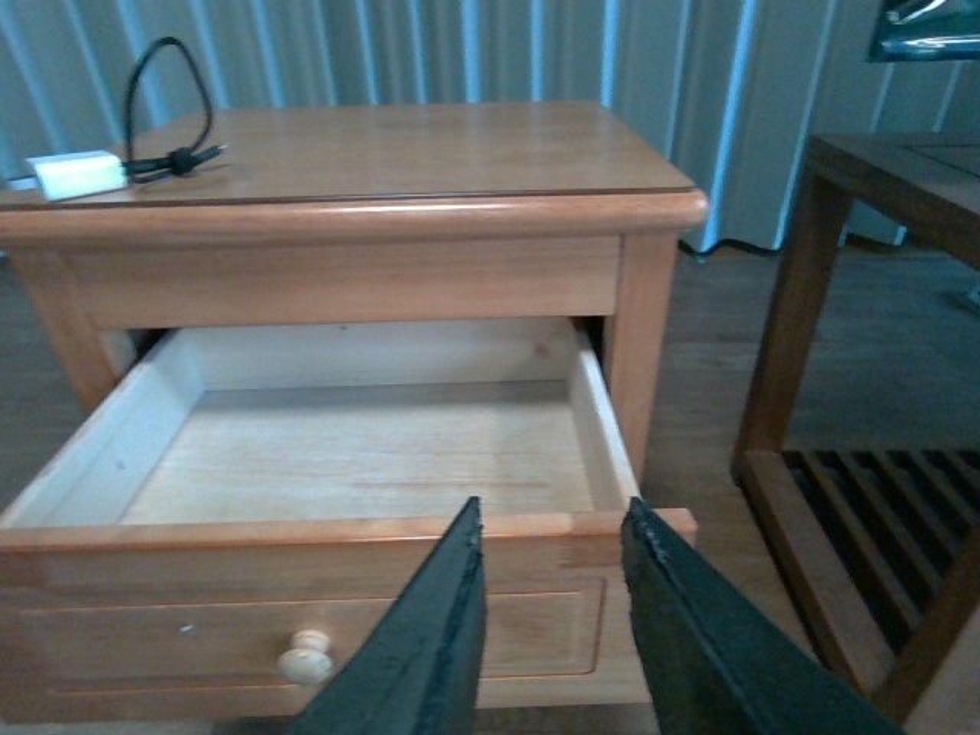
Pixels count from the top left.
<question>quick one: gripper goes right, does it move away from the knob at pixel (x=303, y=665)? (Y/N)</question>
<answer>Y</answer>
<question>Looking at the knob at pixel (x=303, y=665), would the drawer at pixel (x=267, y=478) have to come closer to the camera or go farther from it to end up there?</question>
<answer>closer</answer>
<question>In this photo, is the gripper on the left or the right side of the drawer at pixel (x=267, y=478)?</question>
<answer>right</answer>
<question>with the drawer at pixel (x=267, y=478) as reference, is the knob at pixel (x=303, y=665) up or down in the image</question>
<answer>down</answer>
